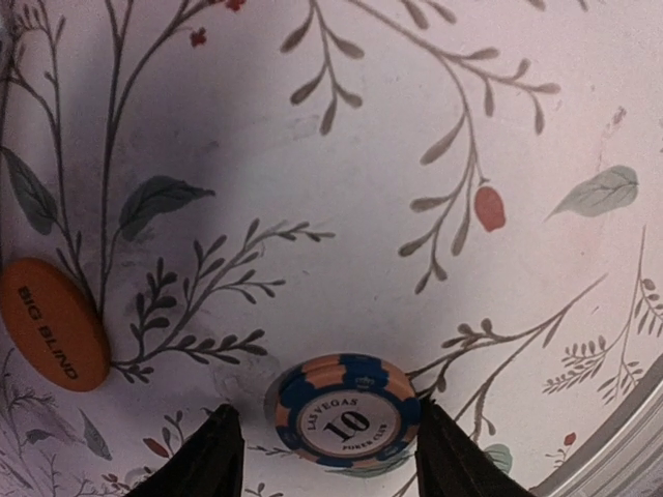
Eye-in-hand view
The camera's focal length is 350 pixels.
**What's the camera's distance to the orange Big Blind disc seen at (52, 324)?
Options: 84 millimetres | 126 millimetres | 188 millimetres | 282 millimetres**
84 millimetres

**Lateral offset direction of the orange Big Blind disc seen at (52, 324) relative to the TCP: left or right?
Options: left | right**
left

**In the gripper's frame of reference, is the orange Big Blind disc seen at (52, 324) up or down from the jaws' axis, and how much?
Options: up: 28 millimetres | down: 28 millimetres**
up: 28 millimetres

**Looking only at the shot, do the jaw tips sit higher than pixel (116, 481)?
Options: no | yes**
yes

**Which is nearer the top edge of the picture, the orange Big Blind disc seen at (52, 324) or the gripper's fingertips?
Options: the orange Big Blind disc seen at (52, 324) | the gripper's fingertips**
the orange Big Blind disc seen at (52, 324)

